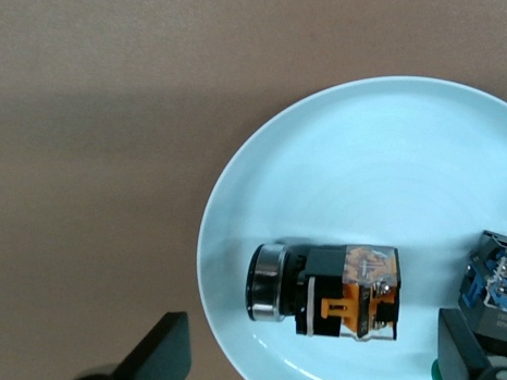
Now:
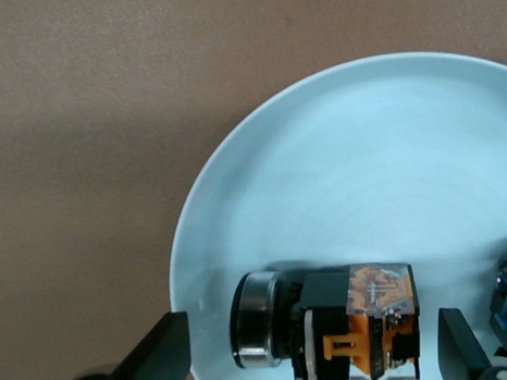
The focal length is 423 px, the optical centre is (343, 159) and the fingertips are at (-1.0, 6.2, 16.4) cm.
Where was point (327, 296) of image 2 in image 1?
[327, 267]
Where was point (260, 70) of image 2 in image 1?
[286, 76]
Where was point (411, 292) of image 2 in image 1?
[396, 270]
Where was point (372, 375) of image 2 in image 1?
[358, 333]
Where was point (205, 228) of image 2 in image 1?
[228, 206]
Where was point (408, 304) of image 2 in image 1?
[392, 278]
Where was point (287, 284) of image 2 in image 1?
[294, 256]
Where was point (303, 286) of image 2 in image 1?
[307, 259]
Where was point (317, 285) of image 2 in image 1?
[318, 259]
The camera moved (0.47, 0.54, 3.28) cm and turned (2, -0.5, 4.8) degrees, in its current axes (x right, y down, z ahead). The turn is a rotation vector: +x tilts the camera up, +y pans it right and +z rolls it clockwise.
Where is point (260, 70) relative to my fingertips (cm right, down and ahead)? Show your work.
Same point in image 1: (286, 76)
Lens distortion: small
Without the rotation = (286, 76) rotated by (-2, 0.5, -4.8) degrees = (284, 96)
Disparity in y = 96 - 70 = 26 px
Pixels from centre = 96 - 159 = -63 px
Depth = (focal length * move down - pixels from centre * move ahead) / disparity = (423 * 0.54 - (-63) * 3.28) / 26 = (228.42 - (-206.64)) / 26 = 435.06 / 26 = 16.7 cm
Right of the camera = (x - centre x) * depth / focal length = (260 - 343) * 16.7 / 423 = -3.3 cm
Down from the camera = (y - centre y) * depth / focal length = (70 - 159) * 16.7 / 423 = -3.5 cm
From the fingertips = (right, down, depth) - fingertips = (-3.3, -3.5, 16.7) - (-1.0, 6.2, 16.4) = (-2.3, -9.7, 0.3) cm
Is that point where the fingertips would close? no
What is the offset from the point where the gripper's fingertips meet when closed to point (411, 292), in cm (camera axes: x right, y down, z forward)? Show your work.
Same point in image 1: (396, 270)
Lens distortion: small
Without the rotation = (396, 270) rotated by (-2, 0.5, -4.8) degrees = (410, 281)
Disparity in y = 281 - 292 = -11 px
Pixels from centre = 281 - 159 = 122 px
Depth = (focal length * move down - pixels from centre * move ahead) / disparity = (423 * 0.54 - 122 * 3.28) / (-11) = (228.42 - 400.16) / (-11) = -171.74 / (-11) = 15.6 cm
Right of the camera = (x - centre x) * depth / focal length = (411 - 343) * 15.6 / 423 = 2.5 cm
Down from the camera = (y - centre y) * depth / focal length = (292 - 159) * 15.6 / 423 = 4.9 cm
From the fingertips = (right, down, depth) - fingertips = (2.5, 4.9, 15.6) - (-1.0, 6.2, 16.4) = (3.5, -1.3, -0.8) cm
Is that point where the fingertips would close? maybe
